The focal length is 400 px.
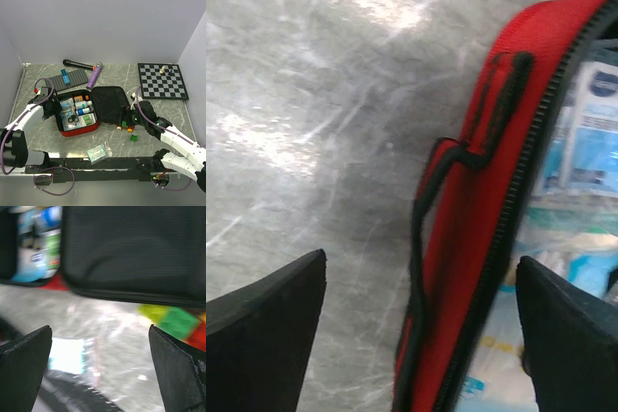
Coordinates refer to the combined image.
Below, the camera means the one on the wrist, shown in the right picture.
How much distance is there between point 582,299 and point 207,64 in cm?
17.1

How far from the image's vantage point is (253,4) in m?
0.166

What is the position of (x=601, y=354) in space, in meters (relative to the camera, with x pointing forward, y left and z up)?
(0.070, -0.035, -0.027)

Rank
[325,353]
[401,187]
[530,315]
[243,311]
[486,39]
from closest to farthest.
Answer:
[243,311] → [530,315] → [486,39] → [401,187] → [325,353]

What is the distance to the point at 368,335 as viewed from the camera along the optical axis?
8.83 inches

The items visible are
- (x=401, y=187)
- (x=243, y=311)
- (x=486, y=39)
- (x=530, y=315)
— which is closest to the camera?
(x=243, y=311)

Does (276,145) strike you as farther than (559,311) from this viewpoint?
Yes

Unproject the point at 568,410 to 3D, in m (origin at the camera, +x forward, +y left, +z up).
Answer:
(0.088, -0.036, -0.047)

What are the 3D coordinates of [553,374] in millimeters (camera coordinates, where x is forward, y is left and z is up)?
(99, -37, -44)

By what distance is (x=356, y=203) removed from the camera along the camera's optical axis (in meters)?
0.197

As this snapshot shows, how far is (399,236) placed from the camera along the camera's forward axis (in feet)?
0.670

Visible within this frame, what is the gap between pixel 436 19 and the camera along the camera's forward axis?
17.1 centimetres

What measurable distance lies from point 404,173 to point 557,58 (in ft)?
0.344

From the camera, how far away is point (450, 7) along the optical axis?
16.9 centimetres

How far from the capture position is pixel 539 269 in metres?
0.122

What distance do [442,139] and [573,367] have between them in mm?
121

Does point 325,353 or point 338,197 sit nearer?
point 338,197

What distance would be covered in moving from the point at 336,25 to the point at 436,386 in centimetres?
14.7

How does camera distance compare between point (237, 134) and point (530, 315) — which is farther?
point (237, 134)

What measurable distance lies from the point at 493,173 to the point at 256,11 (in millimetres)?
122

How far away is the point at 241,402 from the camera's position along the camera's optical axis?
0.286ft

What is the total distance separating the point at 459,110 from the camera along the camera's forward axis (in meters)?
0.184
